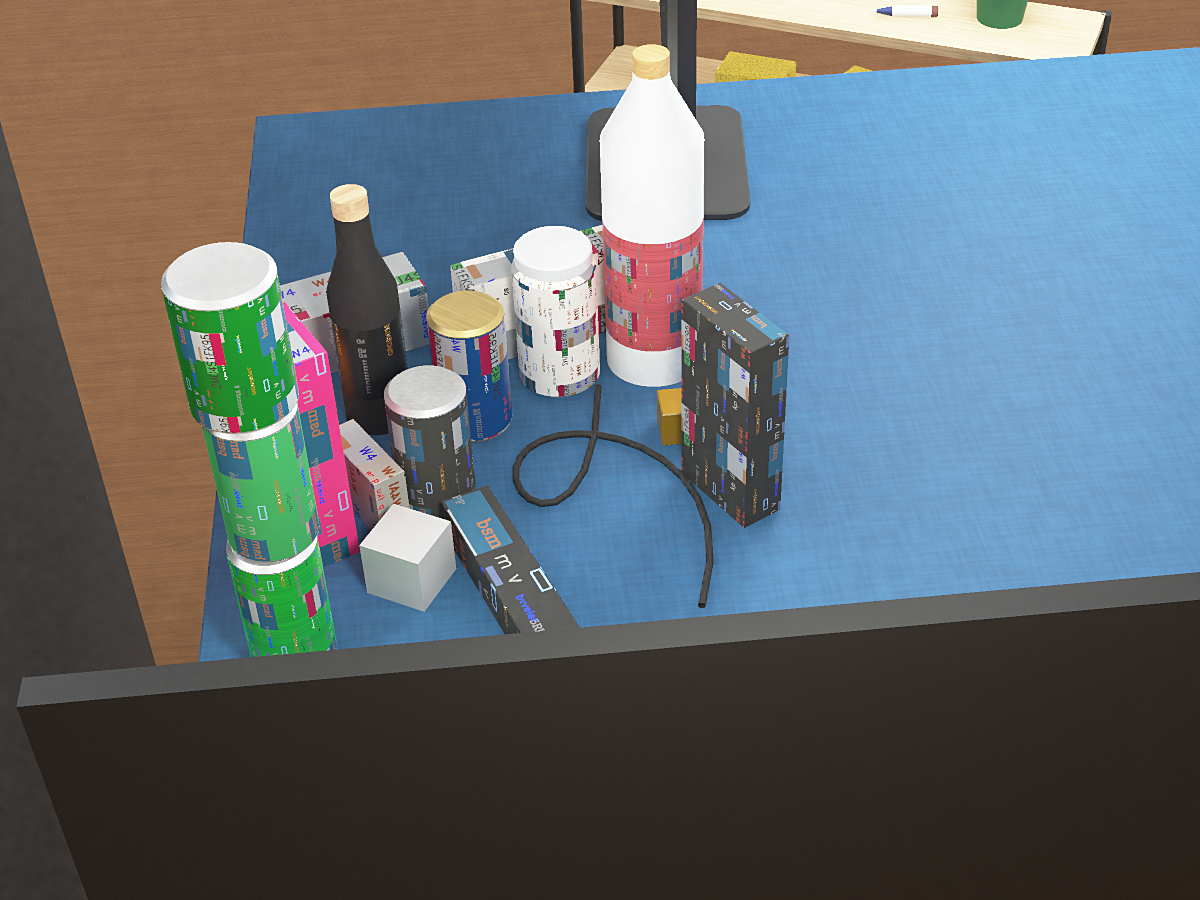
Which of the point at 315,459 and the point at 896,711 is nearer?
the point at 896,711

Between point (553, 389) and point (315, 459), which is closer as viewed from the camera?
point (315, 459)

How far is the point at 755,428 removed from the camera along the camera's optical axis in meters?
1.378

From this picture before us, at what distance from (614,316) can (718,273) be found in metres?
0.199

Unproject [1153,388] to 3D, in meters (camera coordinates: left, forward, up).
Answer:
(-0.496, 1.566, 0.055)

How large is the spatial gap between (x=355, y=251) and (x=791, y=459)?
41.0 cm

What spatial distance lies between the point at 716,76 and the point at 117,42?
2.118m

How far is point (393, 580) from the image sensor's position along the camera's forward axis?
1373 mm

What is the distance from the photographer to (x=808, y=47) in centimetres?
399.3

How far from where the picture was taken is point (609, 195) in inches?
58.22

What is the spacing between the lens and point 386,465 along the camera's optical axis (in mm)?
1417

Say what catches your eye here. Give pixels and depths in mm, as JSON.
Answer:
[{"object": "can", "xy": [231, 337], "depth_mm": 1115}, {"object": "box", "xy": [503, 565], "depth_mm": 1365}]

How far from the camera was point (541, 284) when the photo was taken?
1497 mm

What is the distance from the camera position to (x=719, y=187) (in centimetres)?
182.0

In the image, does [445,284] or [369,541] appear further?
[445,284]

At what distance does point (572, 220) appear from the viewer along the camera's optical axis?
5.903 feet

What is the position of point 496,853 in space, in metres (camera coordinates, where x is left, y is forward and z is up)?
(0.060, 1.011, -0.233)

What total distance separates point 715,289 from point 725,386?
0.078 m
